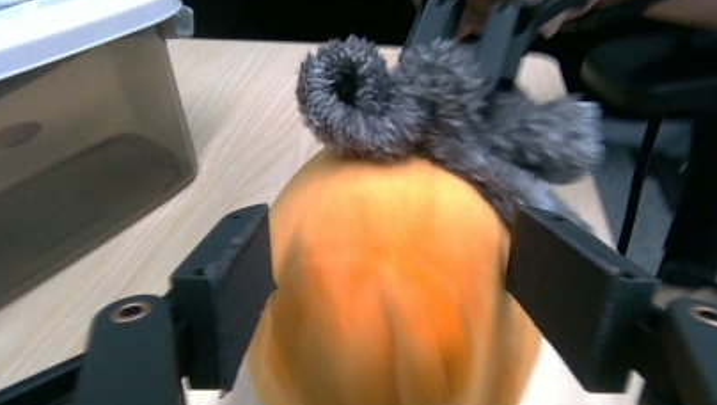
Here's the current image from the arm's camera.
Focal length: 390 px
For the surface at (86, 182) and the surface at (471, 290), whose distance to the camera is larger?
surface at (86, 182)

Could you estimate how far the surface at (538, 125) is from the camera? In cm, please. Leave out the unit.
11.6

I'd like the distance from the camera to the surface at (235, 176). In cm, please. Leave out the unit.
30.4

